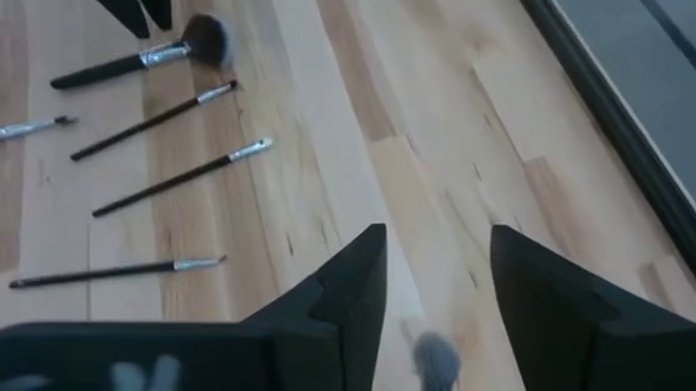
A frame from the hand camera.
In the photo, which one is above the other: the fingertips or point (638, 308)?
the fingertips
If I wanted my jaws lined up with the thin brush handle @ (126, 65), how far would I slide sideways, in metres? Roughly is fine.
0.25 m left
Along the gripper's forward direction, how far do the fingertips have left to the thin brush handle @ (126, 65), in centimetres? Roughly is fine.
27 cm
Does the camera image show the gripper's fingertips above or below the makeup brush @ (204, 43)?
below
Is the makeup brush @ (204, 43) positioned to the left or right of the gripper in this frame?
left
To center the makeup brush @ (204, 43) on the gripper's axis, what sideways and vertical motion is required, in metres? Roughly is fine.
0.19 m left / 0.03 m up
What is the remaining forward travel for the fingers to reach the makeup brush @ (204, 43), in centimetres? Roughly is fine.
29 cm
